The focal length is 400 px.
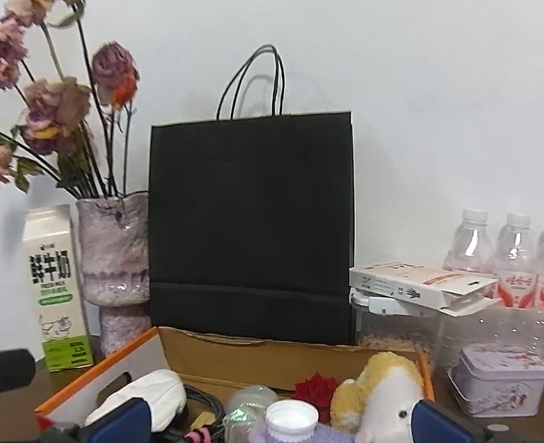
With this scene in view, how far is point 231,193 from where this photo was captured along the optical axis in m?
0.459

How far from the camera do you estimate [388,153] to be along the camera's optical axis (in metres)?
0.515

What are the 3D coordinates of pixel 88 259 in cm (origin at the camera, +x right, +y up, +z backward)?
(-24.8, -4.2, -50.2)

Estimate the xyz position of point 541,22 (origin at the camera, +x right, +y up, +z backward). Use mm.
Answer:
(374, 315, -431)

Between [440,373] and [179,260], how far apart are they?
0.368 meters

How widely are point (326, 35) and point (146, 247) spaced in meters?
0.382

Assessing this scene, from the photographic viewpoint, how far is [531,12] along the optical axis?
433mm

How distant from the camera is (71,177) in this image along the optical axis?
1.678 feet

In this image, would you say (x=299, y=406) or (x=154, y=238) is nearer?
(x=299, y=406)

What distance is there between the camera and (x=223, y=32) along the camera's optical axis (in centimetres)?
55.6

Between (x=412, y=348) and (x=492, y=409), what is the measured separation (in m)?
0.122

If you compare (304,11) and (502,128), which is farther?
(304,11)

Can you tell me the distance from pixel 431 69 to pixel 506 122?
0.401 feet

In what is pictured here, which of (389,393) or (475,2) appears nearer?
(389,393)

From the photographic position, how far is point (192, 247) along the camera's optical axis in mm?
478

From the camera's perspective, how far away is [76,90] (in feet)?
1.343

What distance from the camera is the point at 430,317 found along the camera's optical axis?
0.418 metres

